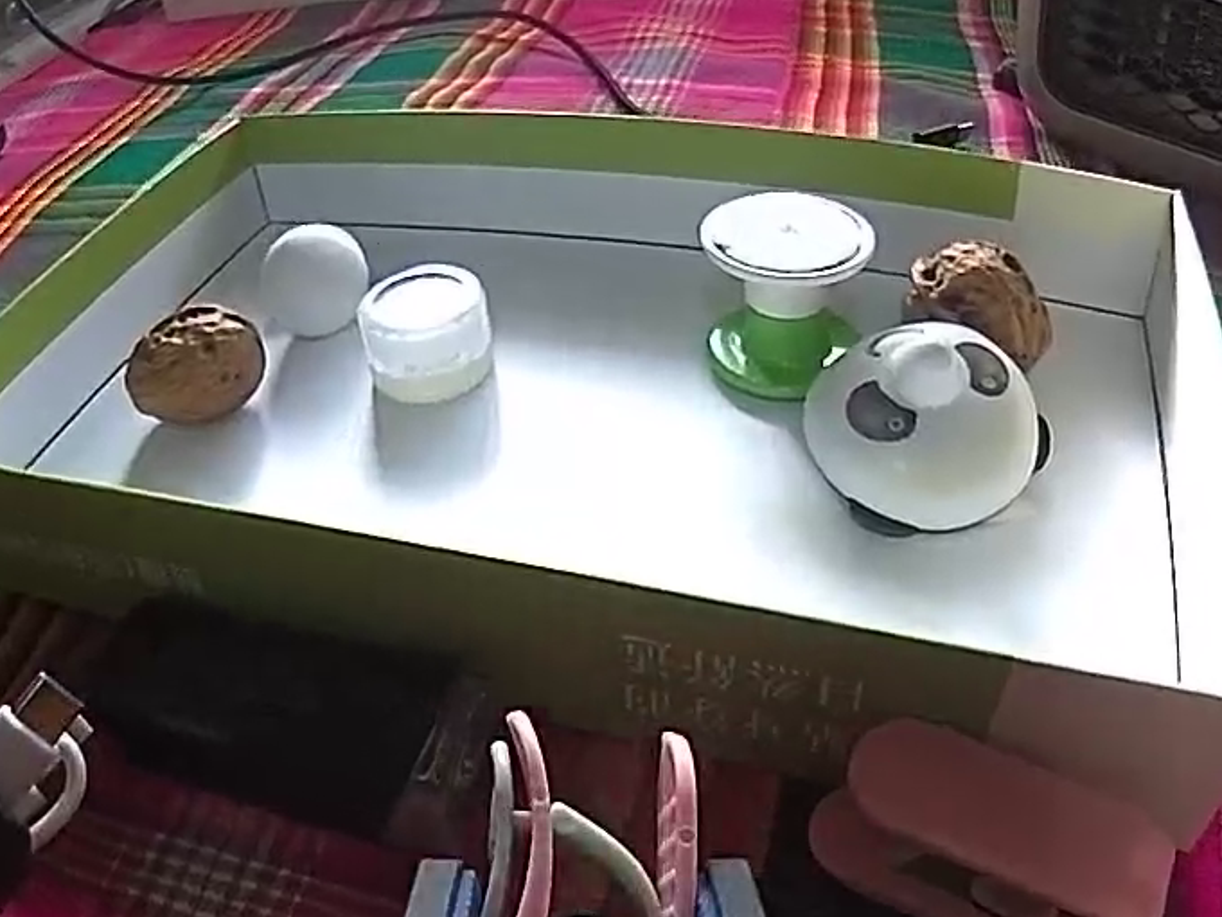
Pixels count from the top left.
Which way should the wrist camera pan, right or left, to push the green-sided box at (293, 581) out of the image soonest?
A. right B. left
A
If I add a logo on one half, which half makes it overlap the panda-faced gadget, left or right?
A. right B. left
A
